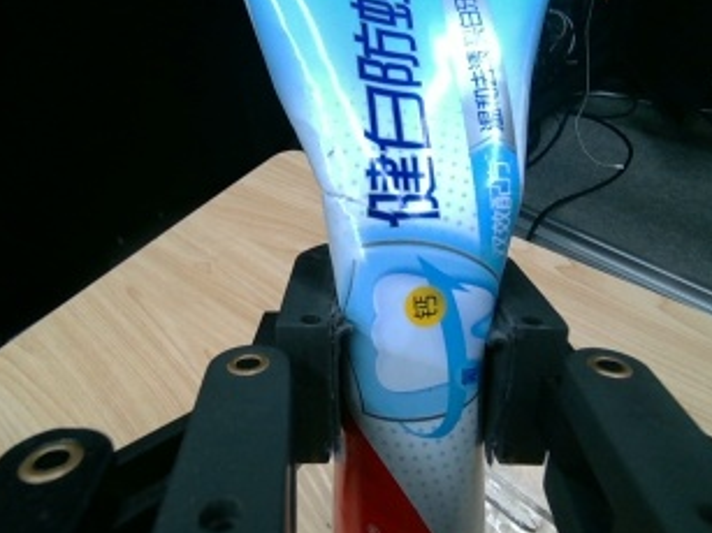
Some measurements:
Taking depth into account, pixel (170, 406) and the toothpaste tube near (413, 200) are 32.9 centimetres apart.
The picture puts the toothpaste tube near (413, 200) at a depth of 8.0 centimetres.
The camera is separated from pixel (170, 406) by 35.6 centimetres.
The camera's distance to pixel (298, 228) comes out to 47.1 centimetres.
Pixel (163, 66) lies at roughly 77.2 centimetres from the camera.
From the camera's viewpoint, the farther of pixel (230, 66) and pixel (478, 205) is pixel (230, 66).
The distance between the lens and pixel (453, 49) is 8.2 centimetres.
